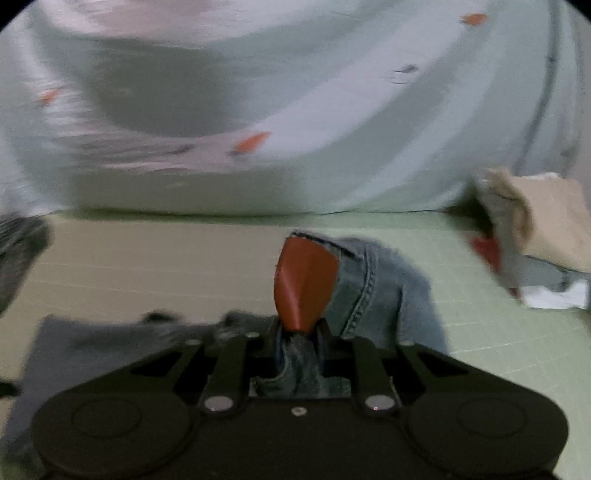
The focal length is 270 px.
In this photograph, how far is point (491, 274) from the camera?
426 millimetres

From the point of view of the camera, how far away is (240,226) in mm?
491

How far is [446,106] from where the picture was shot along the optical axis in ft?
1.309

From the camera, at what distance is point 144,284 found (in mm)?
351

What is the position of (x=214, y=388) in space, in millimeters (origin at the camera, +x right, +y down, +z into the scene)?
(-22, 33, 60)

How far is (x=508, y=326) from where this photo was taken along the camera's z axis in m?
0.324

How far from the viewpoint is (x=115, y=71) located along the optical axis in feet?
1.013

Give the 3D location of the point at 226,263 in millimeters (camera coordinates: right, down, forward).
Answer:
(-112, 11, 405)

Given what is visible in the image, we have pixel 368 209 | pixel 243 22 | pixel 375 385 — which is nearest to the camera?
pixel 375 385

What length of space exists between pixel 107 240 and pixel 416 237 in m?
0.597

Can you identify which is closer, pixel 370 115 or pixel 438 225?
pixel 370 115

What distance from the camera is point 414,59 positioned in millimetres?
343

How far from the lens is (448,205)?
1.942ft

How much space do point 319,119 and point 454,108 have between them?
0.869 feet

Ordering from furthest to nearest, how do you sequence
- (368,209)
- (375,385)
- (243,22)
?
(368,209) > (243,22) > (375,385)

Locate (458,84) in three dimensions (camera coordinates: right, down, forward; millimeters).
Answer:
(286, -312, 371)

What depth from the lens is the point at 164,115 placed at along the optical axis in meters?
0.383

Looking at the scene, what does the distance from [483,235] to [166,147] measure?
27.15 inches

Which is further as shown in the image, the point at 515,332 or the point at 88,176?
the point at 88,176

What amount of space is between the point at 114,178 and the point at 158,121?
15.2cm

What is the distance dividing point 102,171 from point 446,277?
0.663 meters

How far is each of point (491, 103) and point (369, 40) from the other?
0.289 meters

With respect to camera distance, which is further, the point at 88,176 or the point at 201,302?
the point at 88,176
